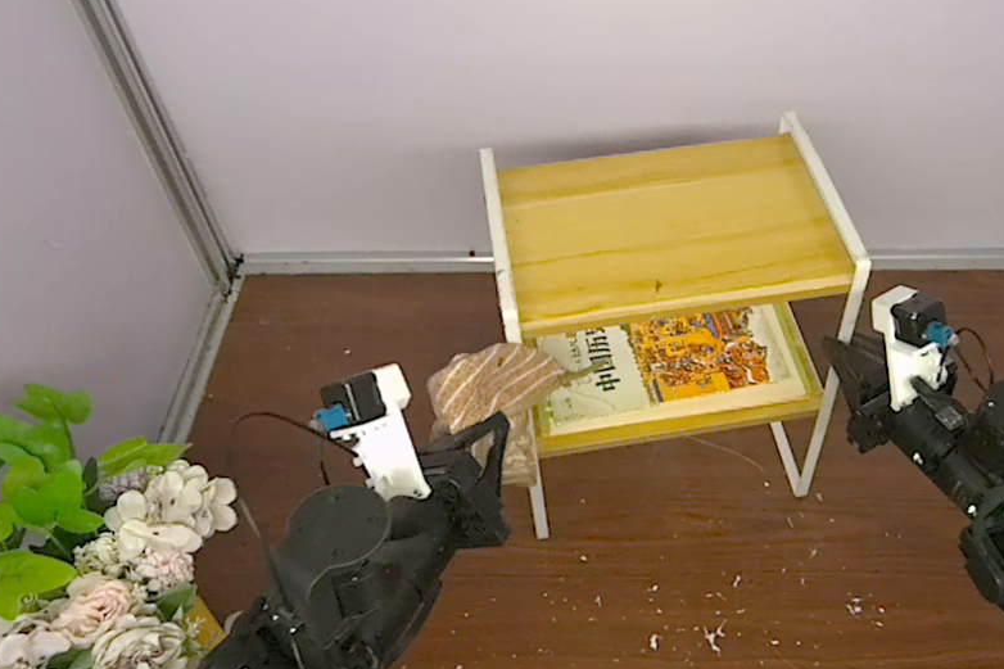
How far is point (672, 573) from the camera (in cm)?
95.6
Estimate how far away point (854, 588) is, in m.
0.942
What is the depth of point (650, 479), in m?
1.039
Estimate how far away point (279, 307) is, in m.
1.201
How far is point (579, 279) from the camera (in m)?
0.759
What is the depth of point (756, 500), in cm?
101.2
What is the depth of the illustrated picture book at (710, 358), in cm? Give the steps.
Edge pixels: (636, 364), (784, 351)
Actual span ~ 14.8 cm
Span in pixels = sqrt((784 - 636)**2 + (364 - 351)**2) = 149 px
Focal length ~ 930 px
Depth = focal length * actual span / span in pixels = 930 * 14.8 / 149 = 92.4 cm
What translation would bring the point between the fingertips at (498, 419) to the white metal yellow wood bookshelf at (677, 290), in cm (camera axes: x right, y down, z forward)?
13.9, -10.0, 4.8
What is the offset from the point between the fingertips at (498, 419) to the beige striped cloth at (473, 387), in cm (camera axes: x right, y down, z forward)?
-1.5, -2.6, -2.7
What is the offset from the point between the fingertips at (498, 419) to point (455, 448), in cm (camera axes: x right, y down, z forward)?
-2.2, 1.5, -6.6
